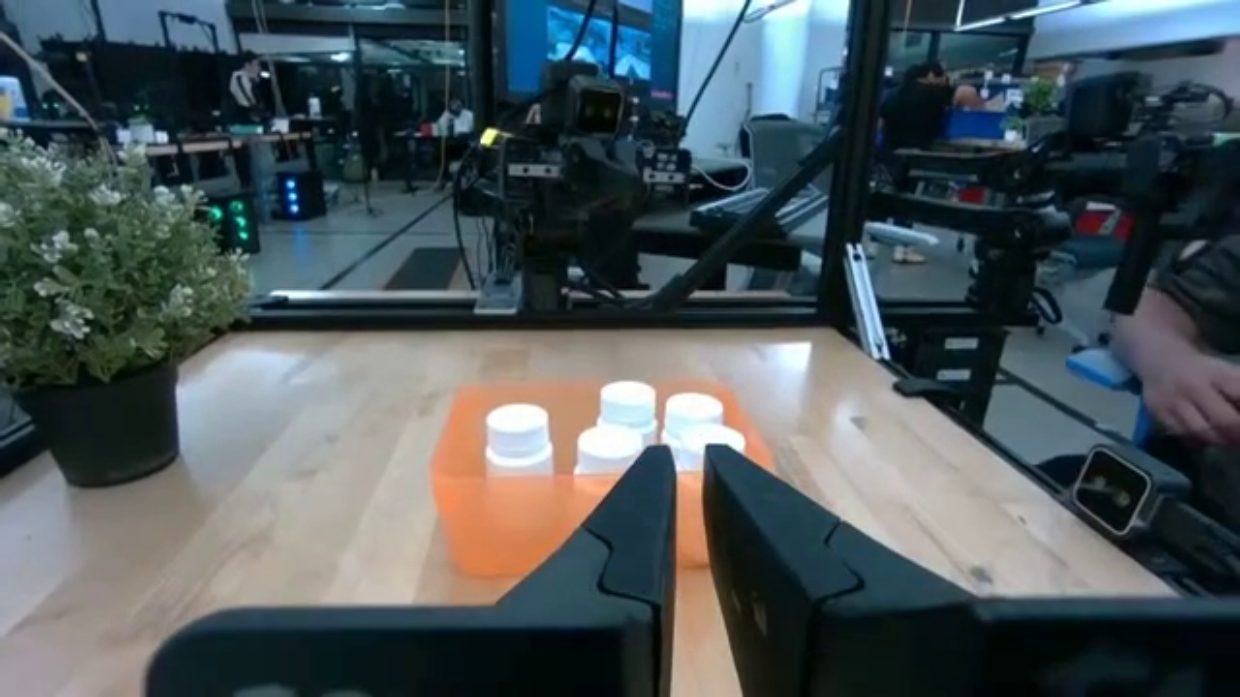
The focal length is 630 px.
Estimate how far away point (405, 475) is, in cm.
43.0
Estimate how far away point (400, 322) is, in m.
0.714
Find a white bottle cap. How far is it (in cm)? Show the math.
Pixel: (626, 397)
Edge pixels: (600, 403), (656, 406)
Apparent size = sqrt((656 - 600)**2 + (406 - 403)**2) = 56 px
True size ~ 3.5 cm
Distance = focal length * true size / apparent size = 630 * 3.5 / 56 = 39.4 cm
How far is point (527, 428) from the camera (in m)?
0.356
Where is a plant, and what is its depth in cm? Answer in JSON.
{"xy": [123, 289], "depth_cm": 35.0}
